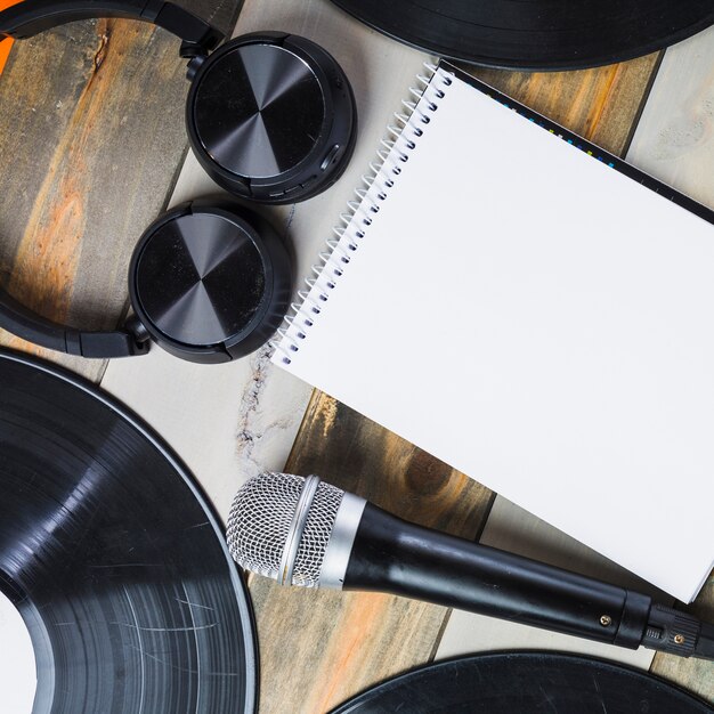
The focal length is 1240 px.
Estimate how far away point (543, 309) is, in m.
0.600
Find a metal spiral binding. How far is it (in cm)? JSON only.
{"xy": [364, 207], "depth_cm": 60.7}
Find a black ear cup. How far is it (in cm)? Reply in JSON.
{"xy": [270, 118], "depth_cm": 57.9}
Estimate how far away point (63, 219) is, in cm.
63.4
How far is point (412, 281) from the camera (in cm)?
60.5
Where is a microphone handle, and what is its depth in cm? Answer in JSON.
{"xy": [508, 585], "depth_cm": 57.9}
